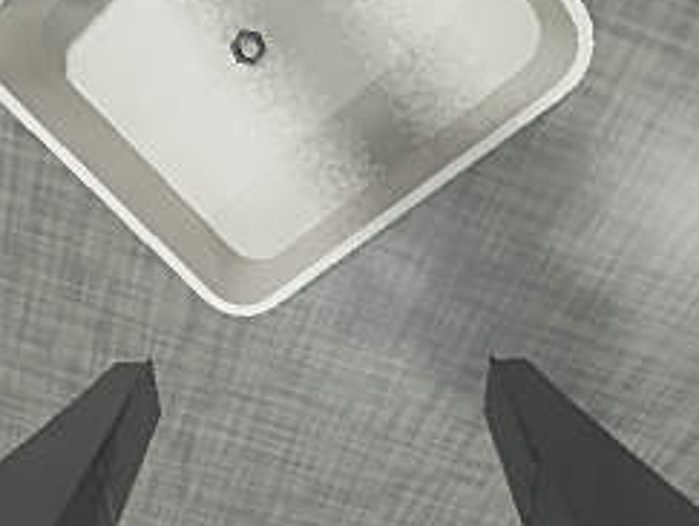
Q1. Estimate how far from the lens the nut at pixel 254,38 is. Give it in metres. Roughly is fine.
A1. 0.23 m, roughly.

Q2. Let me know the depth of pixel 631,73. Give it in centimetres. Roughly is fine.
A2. Close to 25 cm.

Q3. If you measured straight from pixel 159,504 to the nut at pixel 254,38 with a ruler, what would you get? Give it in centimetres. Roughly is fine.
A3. It comes to 29 cm.

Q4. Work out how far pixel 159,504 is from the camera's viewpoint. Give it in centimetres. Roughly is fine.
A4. Around 36 cm.

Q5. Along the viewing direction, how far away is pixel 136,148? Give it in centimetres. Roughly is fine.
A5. It's about 26 cm away.

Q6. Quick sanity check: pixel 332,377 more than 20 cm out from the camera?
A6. yep

